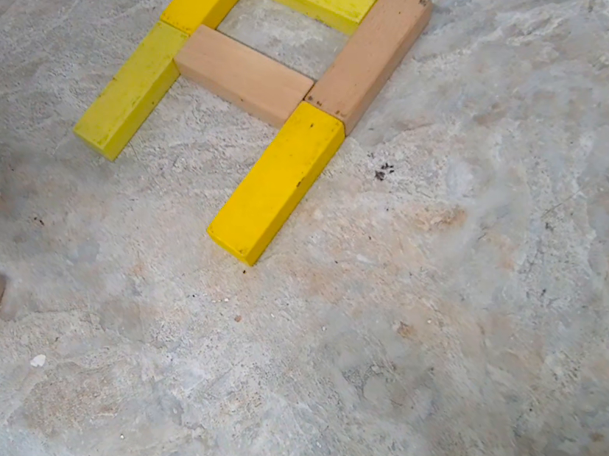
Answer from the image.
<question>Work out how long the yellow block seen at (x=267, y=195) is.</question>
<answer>Estimated 92 mm.</answer>
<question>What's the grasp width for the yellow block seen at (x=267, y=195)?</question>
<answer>The yellow block seen at (x=267, y=195): about 33 mm.</answer>
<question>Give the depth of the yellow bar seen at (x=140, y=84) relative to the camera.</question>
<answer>313 mm.</answer>
